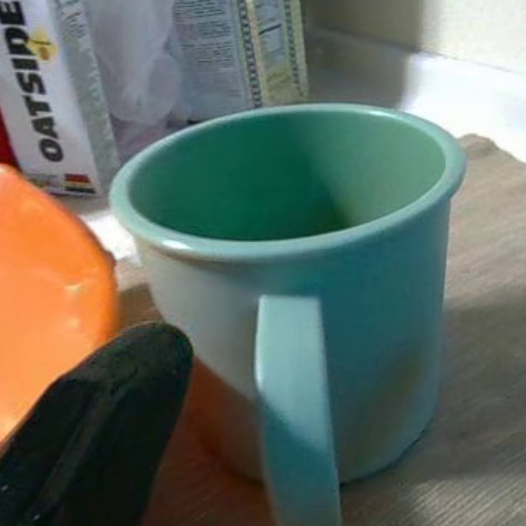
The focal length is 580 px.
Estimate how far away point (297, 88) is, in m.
0.40
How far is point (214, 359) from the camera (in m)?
0.13
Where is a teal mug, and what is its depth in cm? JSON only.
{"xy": [249, 269], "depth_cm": 10.9}
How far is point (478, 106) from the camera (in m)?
0.33
